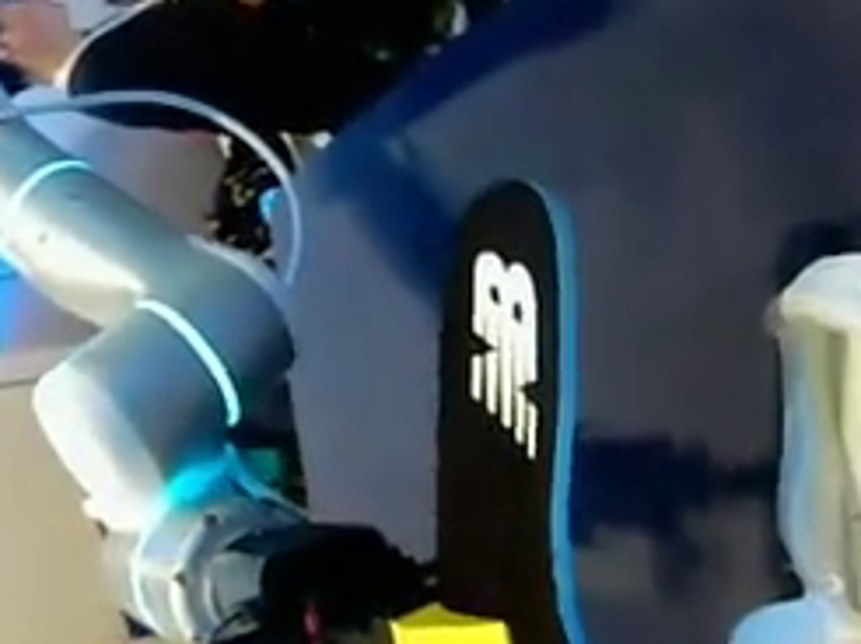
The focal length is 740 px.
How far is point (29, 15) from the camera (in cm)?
110.7
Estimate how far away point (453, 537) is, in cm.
24.1
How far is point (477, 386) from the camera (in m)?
0.23
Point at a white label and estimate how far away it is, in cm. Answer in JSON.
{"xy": [505, 316], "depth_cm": 21.4}
